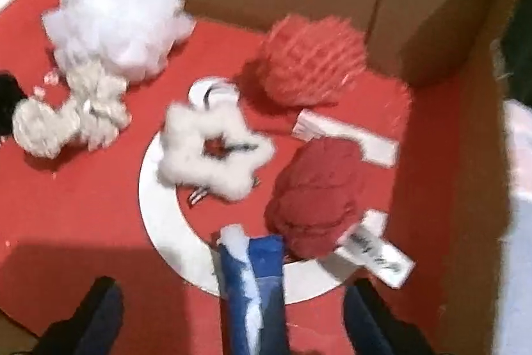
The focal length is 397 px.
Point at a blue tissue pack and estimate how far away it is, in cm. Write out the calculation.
Position in the image: (256, 318)
Edges: (225, 317), (286, 312)
Size in the image = √((286 - 225)² + (317 - 312)²) = 61 px
Physical size ≈ 2.6 cm
Depth = focal length · physical size / size in the image = 397 · 2.6 / 61 = 16.9 cm
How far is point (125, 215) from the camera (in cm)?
20.0
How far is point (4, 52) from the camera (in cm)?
25.4
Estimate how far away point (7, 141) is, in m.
0.23
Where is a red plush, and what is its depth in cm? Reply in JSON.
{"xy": [320, 194], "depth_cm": 17.5}
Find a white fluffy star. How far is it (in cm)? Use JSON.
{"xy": [210, 152], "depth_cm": 21.6}
